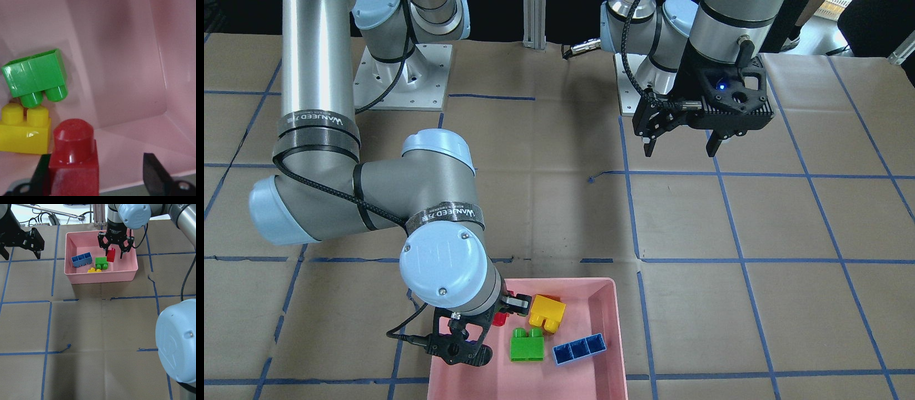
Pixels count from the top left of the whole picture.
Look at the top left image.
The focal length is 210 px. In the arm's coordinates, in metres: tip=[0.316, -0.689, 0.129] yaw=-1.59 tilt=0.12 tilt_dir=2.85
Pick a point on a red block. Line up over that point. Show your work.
Red block: pixel (73, 159)
Spot straight below the gripper: (96, 163)
Offset right in the picture ≈ -0.016 m
Offset up in the picture ≈ 0.013 m
Picture right, in the arm's axes = (cos(yaw), sin(yaw)) = (cos(-1.59), sin(-1.59)) = (-0.019, -1.000)
Picture up, in the arm's axes = (-sin(yaw), cos(yaw)) = (1.000, -0.019)
Move = offset right * picture right + offset up * picture up = -0.016 * (-0.019, -1.000) + 0.013 * (1.000, -0.019) = (0.013, 0.016) m
Target = tip + move = (0.316, -0.689) + (0.013, 0.016) = (0.329, -0.673) m
Distance to move = sqrt(0.013^2 + 0.016^2) = 0.021 m
Lined up before moving (within 0.02 m)? 0.021 >= 0.02, so no
